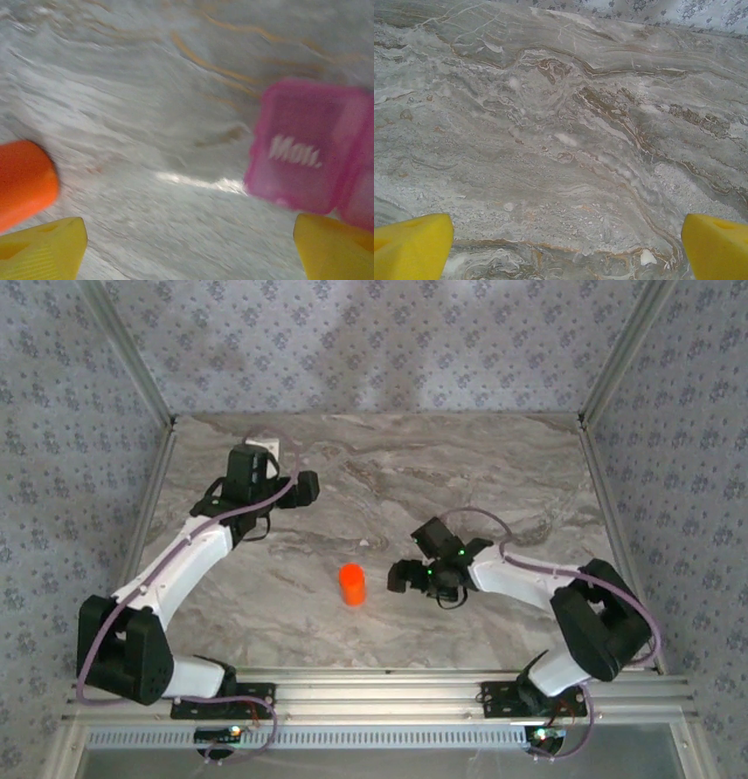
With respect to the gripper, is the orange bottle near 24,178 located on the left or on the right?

Left

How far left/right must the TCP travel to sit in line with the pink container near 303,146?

4.3 cm right

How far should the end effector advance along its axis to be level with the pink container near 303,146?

0.7 cm

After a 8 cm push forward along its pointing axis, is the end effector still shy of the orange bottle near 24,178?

No

